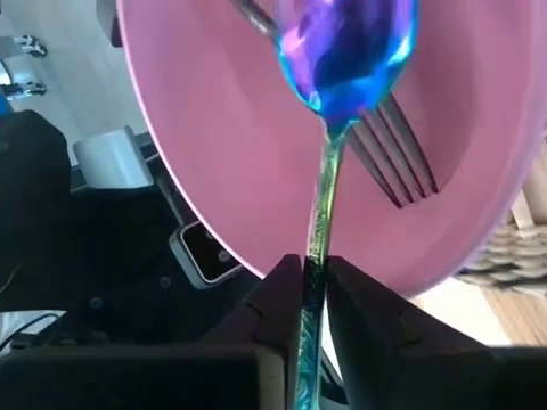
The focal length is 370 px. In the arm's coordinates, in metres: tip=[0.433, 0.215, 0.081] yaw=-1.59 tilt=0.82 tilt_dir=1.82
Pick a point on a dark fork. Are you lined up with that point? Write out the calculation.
Dark fork: pixel (393, 158)
Where the gripper would land if lowered vertically: (404, 209)
Gap right in the image: about -0.011 m
Gap up in the image: about 0.016 m
Image right, in the arm's axes = (cos(yaw), sin(yaw)) = (cos(-1.59), sin(-1.59)) = (-0.019, -1.000)
Image up, in the arm's axes = (-sin(yaw), cos(yaw)) = (1.000, -0.019)
Move = gap right * image right + gap up * image up = -0.011 * (-0.019, -1.000) + 0.016 * (1.000, -0.019) = (0.016, 0.011) m
Target = tip + move = (0.433, 0.215) + (0.016, 0.011) = (0.449, 0.226) m
Length of the move = sqrt(0.016^2 + 0.011^2) = 0.019 m
Lined up (within 0.02 m)? 0.019 < 0.02, so yes
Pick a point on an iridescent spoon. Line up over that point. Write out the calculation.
Iridescent spoon: pixel (344, 39)
Where the gripper would land if lowered vertically: (404, 209)
Gap right in the image: about -0.010 m
Gap up in the image: about 0.061 m
Image right, in the arm's axes = (cos(yaw), sin(yaw)) = (cos(-1.59), sin(-1.59)) = (-0.019, -1.000)
Image up, in the arm's axes = (-sin(yaw), cos(yaw)) = (1.000, -0.019)
Move = gap right * image right + gap up * image up = -0.010 * (-0.019, -1.000) + 0.061 * (1.000, -0.019) = (0.061, 0.009) m
Target = tip + move = (0.433, 0.215) + (0.061, 0.009) = (0.494, 0.224) m
Length of the move = sqrt(0.061^2 + 0.009^2) = 0.062 m
Lined up to begin with (within 0.02 m)? 0.062 >= 0.02, so no
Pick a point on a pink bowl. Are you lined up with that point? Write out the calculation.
Pink bowl: pixel (236, 131)
Where the gripper would land if lowered vertically: (404, 209)
Gap right in the image: about -0.078 m
Gap up in the image: about 0.014 m
Image right, in the arm's axes = (cos(yaw), sin(yaw)) = (cos(-1.59), sin(-1.59)) = (-0.019, -1.000)
Image up, in the arm's axes = (-sin(yaw), cos(yaw)) = (1.000, -0.019)
Move = gap right * image right + gap up * image up = -0.078 * (-0.019, -1.000) + 0.014 * (1.000, -0.019) = (0.015, 0.078) m
Target = tip + move = (0.433, 0.215) + (0.015, 0.078) = (0.448, 0.293) m
Length of the move = sqrt(0.015^2 + 0.078^2) = 0.079 m
Lined up (within 0.02 m)? 0.079 >= 0.02, so no
